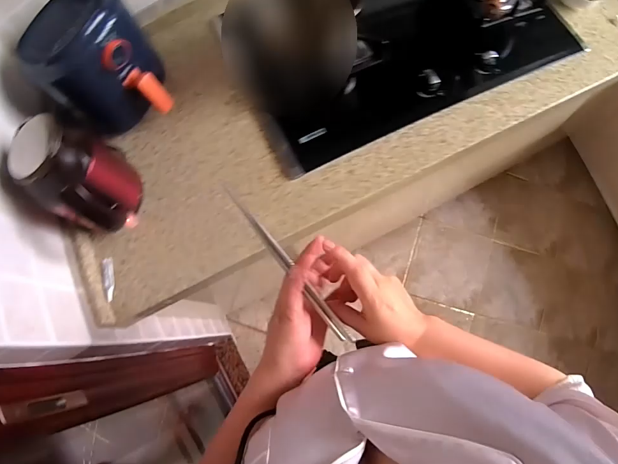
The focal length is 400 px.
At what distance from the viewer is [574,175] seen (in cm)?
153.6

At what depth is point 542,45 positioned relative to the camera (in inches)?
32.32

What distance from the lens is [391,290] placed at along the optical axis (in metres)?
0.41

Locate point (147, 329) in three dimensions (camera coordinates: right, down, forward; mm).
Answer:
(-358, 213, 800)

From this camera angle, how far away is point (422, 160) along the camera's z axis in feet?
2.20

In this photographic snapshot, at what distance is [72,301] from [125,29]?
18.58 inches

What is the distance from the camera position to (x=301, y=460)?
0.832ft

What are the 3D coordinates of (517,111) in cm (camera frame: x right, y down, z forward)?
(41.2, -24.1, 67.6)

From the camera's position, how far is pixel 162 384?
0.95 m

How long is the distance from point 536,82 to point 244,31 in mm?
615

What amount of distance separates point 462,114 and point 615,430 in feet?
2.00

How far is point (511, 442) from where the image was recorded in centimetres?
20.5

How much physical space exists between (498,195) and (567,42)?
0.83 meters

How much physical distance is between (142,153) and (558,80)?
88.2 cm

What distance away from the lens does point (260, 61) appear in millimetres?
683

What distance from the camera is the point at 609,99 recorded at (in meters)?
1.13

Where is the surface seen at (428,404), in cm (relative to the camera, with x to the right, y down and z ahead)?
(8.6, 12.6, 25.8)

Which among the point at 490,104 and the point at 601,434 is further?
the point at 490,104

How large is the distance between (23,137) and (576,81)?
1.06m
